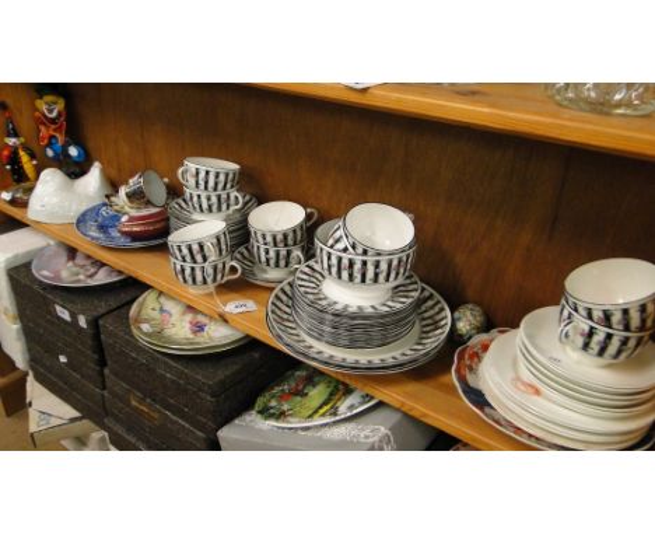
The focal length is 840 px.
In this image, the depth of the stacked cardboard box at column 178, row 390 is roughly 120 centimeters.
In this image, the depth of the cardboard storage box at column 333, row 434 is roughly 110 centimeters.
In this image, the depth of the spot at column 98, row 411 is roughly 143 centimeters.
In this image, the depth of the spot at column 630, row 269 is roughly 93 centimeters.
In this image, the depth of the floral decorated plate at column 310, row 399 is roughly 116 centimeters.
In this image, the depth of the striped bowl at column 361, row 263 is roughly 100 centimeters.
